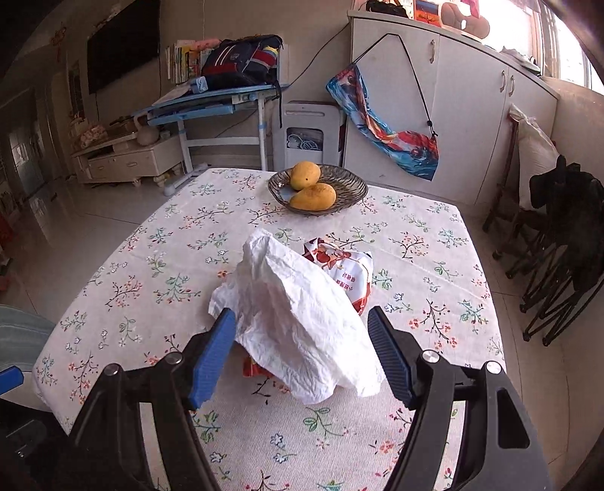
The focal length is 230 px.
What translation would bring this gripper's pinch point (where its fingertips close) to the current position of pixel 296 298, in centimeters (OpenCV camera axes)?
(-0.5, -0.7, 1.8)

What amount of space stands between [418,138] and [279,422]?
113.4 cm

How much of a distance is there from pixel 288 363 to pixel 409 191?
1.20 metres

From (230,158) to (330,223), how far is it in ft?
4.65

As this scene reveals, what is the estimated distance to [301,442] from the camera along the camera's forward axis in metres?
0.12

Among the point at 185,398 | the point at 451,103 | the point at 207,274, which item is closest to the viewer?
the point at 185,398

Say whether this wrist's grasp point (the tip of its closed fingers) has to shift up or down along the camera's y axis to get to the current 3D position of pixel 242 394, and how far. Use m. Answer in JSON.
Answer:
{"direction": "down", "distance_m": 0.069}

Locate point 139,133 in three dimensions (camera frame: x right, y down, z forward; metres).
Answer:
(-1.071, -0.794, 1.101)

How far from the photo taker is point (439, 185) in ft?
3.40

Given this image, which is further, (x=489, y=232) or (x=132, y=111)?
(x=132, y=111)

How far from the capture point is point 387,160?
1.03 m

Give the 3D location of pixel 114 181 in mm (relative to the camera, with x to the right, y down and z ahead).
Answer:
(-1566, -599, 1405)

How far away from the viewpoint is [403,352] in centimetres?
7.5

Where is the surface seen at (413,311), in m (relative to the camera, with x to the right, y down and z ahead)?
(0.106, 0.055, 0.201)

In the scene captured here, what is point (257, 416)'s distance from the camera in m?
0.13

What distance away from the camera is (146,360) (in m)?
0.16

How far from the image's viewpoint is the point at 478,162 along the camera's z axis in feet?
2.86

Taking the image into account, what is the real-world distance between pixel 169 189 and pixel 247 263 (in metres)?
1.38

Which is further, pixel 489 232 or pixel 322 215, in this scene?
pixel 489 232

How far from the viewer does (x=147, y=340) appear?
17.0 cm

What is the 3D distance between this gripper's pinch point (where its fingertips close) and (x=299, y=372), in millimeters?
37

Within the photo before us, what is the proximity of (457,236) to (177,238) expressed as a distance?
0.39 m

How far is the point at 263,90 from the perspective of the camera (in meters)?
0.87

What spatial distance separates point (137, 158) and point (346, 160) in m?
1.36

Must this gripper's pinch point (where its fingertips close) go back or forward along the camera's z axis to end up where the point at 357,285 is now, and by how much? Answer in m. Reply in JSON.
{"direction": "forward", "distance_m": 0.049}

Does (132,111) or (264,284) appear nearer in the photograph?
(264,284)

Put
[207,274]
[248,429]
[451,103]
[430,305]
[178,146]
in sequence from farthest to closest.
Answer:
[178,146]
[451,103]
[207,274]
[430,305]
[248,429]
